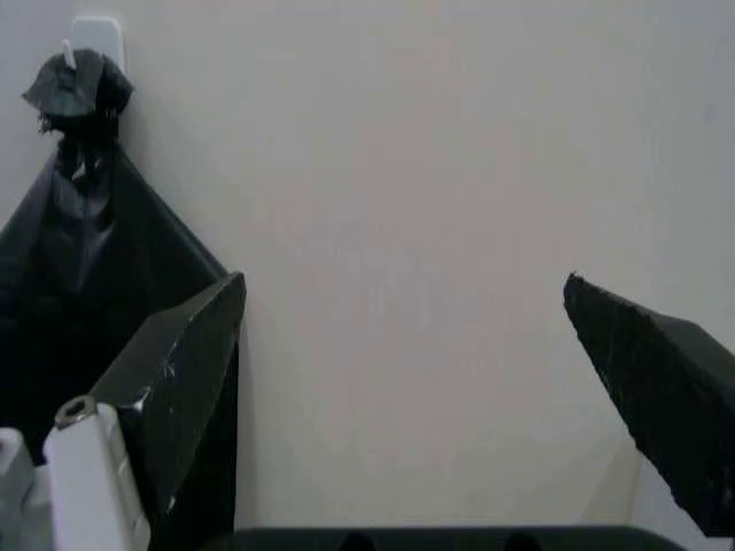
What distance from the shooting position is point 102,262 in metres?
0.370

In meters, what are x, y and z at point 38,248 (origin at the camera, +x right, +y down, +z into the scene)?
(-0.330, -0.022, 0.377)

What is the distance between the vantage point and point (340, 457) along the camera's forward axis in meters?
0.386

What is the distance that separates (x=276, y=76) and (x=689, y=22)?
14.13 inches

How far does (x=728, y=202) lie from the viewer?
1.057 ft

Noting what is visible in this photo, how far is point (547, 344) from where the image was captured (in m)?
0.352

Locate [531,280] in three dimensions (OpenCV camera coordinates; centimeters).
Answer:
(15.8, 0.2, 34.7)

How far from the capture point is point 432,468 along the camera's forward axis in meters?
0.377

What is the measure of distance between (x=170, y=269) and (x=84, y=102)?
13.0cm

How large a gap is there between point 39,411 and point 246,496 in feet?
0.752

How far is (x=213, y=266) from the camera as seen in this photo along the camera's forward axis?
37.0 cm

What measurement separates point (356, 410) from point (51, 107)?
347 millimetres

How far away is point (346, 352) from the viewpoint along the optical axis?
1.225 feet

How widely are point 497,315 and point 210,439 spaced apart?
30.0cm

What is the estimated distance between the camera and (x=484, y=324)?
0.356 metres

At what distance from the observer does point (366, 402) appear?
376mm

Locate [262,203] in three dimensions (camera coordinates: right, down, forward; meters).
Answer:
(-0.098, -0.054, 0.365)

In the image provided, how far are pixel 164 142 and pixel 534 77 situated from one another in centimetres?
35.4
